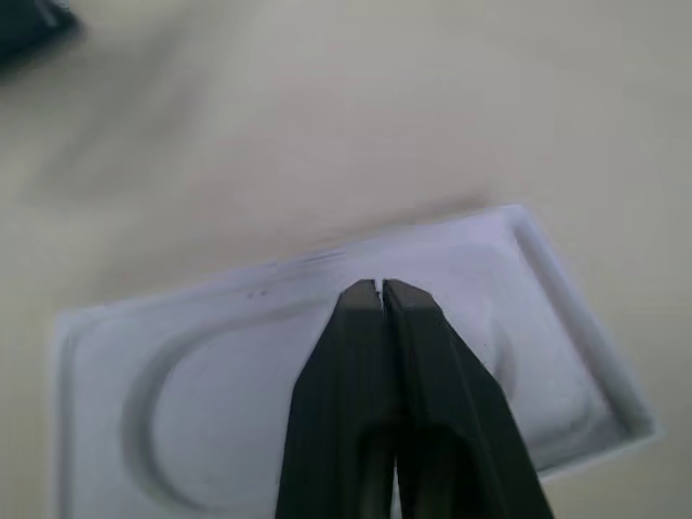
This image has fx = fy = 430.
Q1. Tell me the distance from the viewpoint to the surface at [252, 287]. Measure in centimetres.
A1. 14.7

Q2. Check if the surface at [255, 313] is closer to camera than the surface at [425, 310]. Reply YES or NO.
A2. NO

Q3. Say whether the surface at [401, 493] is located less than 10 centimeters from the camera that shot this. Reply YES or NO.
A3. YES

